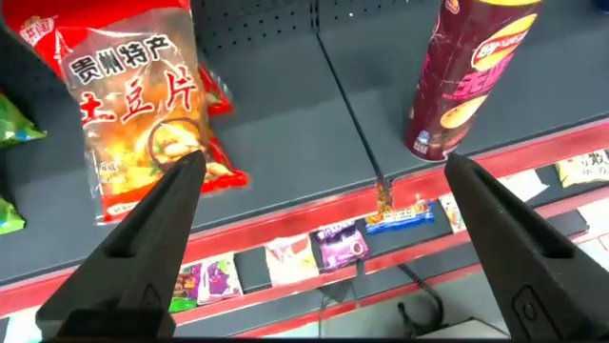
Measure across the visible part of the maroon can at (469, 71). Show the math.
True size ≈ 6.9 cm
Edge pixels: (428, 47), (493, 86)
Apparent size = √((493 − 428)² + (86 − 47)²) = 76 px
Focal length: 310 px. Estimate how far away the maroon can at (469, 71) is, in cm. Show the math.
Depth = focal length × true size / apparent size = 310 × 6.9 / 76 = 28.1 cm
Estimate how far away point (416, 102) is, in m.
0.333
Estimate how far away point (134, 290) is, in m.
0.073
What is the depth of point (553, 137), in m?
0.376
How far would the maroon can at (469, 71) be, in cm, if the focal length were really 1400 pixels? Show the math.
Depth = focal length × true size / apparent size = 1400 × 6.9 / 76 = 127.1 cm
